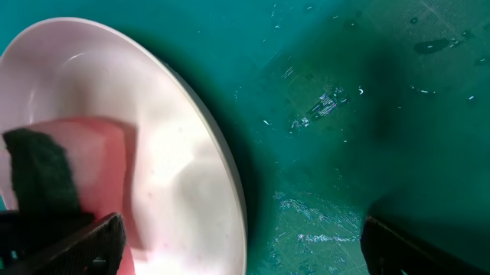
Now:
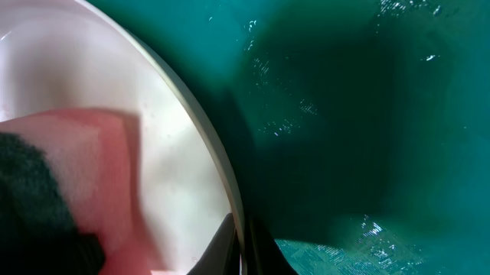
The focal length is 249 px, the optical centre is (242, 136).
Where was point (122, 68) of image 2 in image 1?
[139, 100]
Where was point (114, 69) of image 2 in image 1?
[134, 100]
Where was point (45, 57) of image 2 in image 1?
[83, 78]
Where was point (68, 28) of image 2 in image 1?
[104, 62]
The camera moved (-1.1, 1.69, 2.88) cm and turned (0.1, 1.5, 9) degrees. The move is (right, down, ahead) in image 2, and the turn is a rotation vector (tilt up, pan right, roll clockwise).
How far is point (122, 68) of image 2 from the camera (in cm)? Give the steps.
Match in image 1: (139, 100)
Lens distortion: small
With the camera's turn undone = (139, 100) rotated by (-0.1, -1.5, -9) degrees = (127, 117)
Shift in y = 117 - 68 = 49 px
Pixels from centre = 117 - 136 = -19 px
Depth = (focal length * move down - pixels from centre * move ahead) / shift = (249 * 1.69 - (-19) * 2.88) / 49 = (420.81 - (-54.72)) / 49 = 475.53 / 49 = 9.7 cm
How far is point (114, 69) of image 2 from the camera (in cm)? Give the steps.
Match in image 1: (134, 100)
Lens distortion: small
With the camera's turn undone = (134, 100) rotated by (-0.1, -1.5, -9) degrees = (122, 118)
Shift in y = 118 - 69 = 49 px
Pixels from centre = 118 - 136 = -18 px
Depth = (focal length * move down - pixels from centre * move ahead) / shift = (249 * 1.69 - (-18) * 2.88) / 49 = (420.81 - (-51.84)) / 49 = 472.65 / 49 = 9.6 cm
